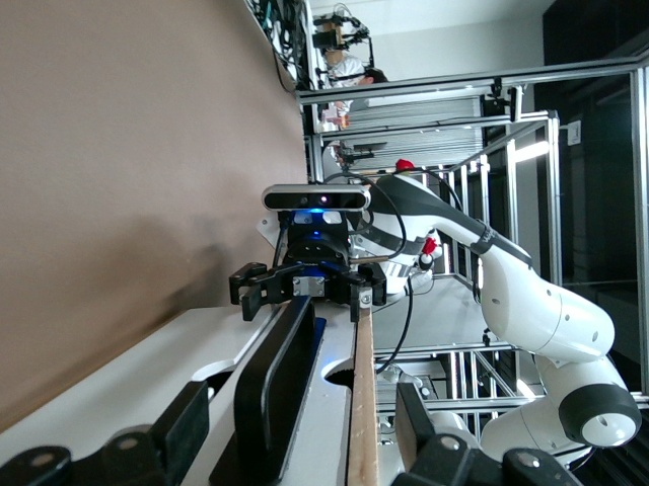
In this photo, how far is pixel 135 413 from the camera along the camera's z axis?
8.58 inches

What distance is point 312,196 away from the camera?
1.279ft

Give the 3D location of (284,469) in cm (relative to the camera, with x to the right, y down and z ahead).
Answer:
(-1.7, 8.8, 15.5)

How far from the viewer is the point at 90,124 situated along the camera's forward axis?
31.3 centimetres

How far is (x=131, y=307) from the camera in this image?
1.132 ft

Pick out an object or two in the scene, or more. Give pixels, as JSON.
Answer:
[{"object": "handle", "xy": [279, 385]}]

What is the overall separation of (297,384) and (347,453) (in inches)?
2.31

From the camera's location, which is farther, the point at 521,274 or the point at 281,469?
the point at 521,274

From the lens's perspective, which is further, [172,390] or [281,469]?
[172,390]

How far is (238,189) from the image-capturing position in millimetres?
669

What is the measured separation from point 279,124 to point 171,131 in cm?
63.3

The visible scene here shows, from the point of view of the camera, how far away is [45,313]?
0.253 metres

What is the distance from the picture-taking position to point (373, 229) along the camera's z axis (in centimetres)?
52.2

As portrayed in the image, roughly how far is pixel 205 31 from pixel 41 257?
0.456 meters

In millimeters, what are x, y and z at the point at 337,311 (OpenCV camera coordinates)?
(9, 58, 359)

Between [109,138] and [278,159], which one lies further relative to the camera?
[278,159]

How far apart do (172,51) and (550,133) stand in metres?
2.064

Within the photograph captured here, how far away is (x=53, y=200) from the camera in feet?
0.879
